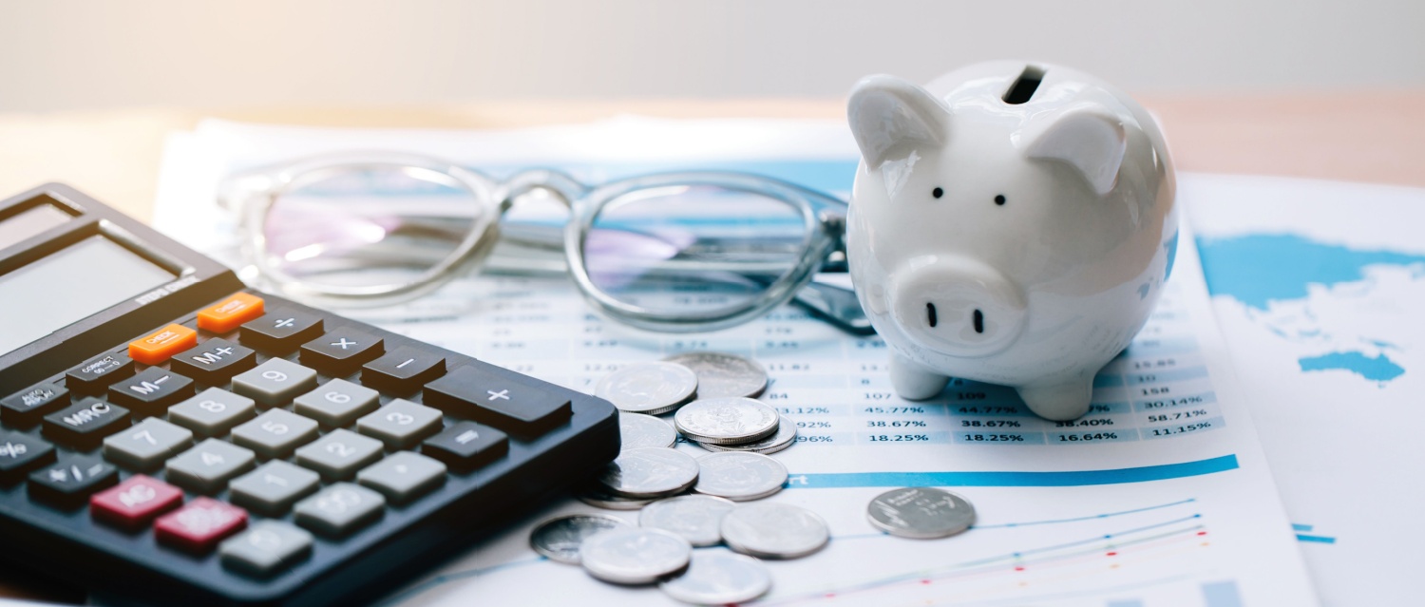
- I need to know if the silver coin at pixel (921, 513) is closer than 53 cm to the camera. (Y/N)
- Y.
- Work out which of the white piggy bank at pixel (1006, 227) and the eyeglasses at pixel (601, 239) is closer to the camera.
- The white piggy bank.
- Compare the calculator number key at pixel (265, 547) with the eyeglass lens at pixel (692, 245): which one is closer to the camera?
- The calculator number key.
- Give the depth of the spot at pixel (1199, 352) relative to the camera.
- 41.9 cm.
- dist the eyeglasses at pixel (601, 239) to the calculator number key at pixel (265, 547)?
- 18.0 cm.
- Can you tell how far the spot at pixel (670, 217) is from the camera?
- 50.2 cm.
